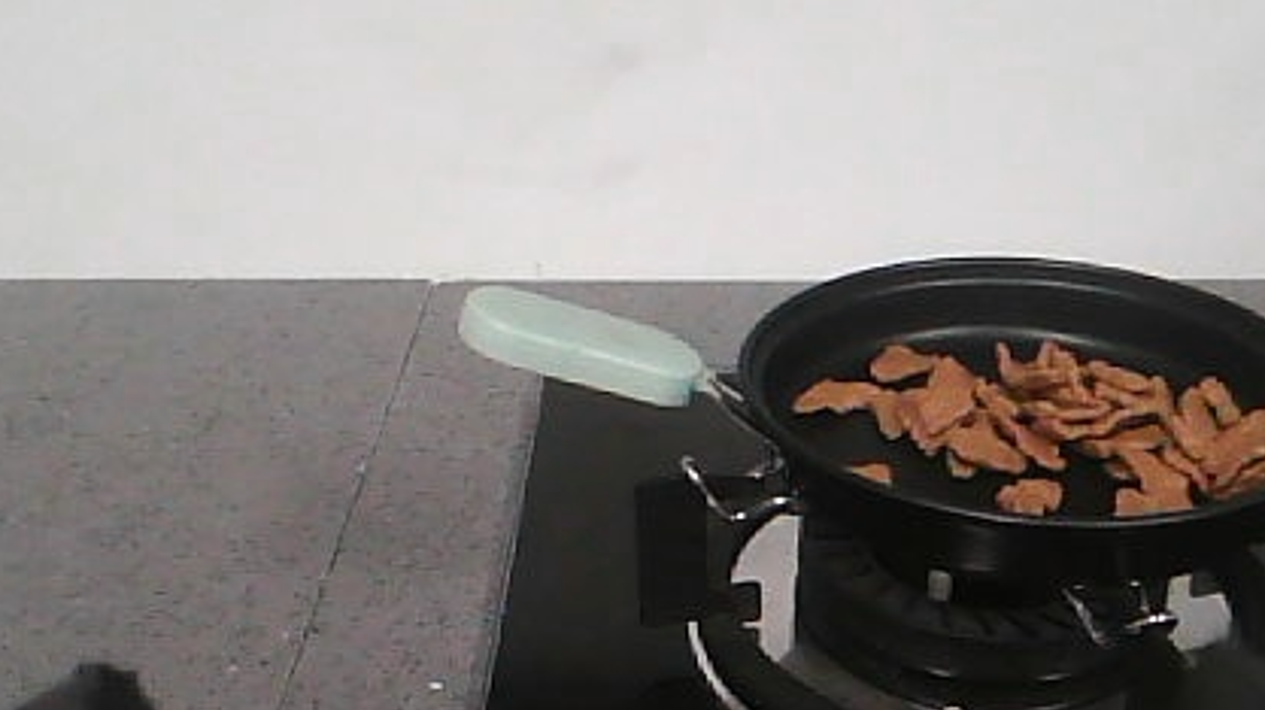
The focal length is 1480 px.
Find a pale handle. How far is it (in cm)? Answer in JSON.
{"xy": [535, 332], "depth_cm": 38.0}
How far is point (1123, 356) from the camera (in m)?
0.47
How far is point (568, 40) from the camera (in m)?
0.64
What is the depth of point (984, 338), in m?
0.49
